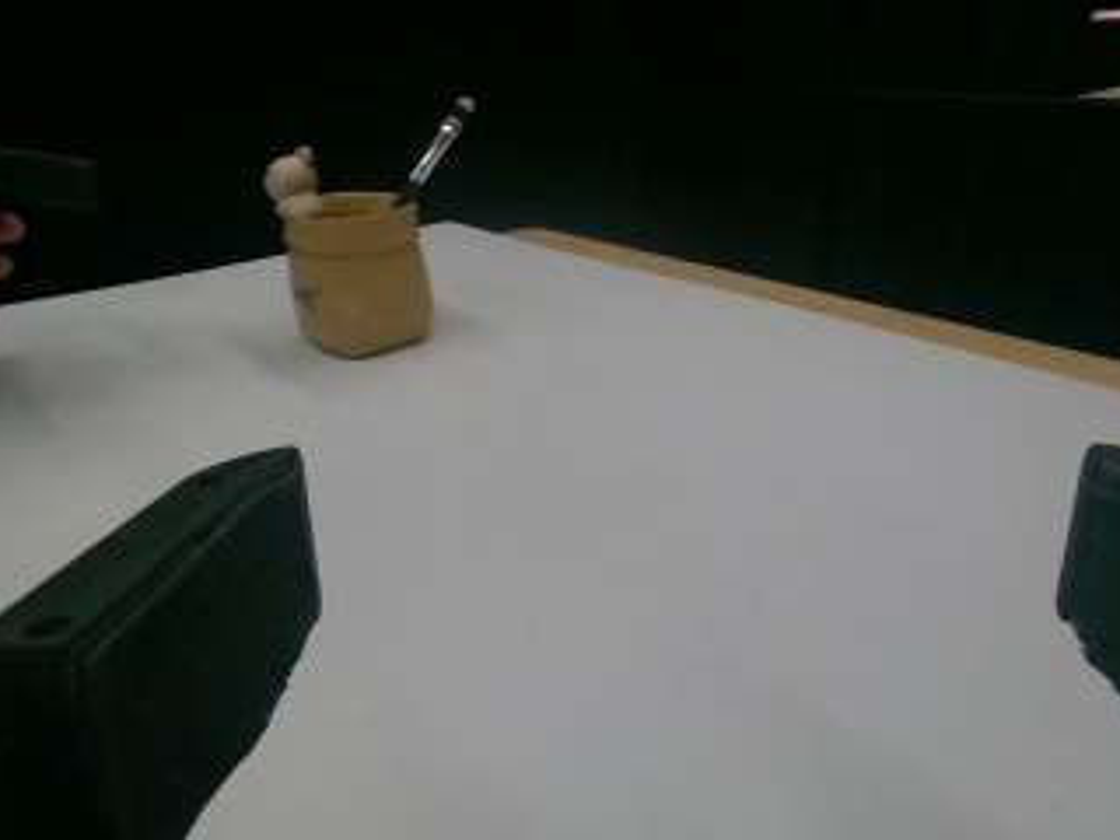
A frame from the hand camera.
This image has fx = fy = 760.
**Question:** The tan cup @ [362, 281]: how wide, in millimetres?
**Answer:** Somewhere near 74mm.

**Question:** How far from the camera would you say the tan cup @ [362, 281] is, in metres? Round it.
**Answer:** That's 0.41m.

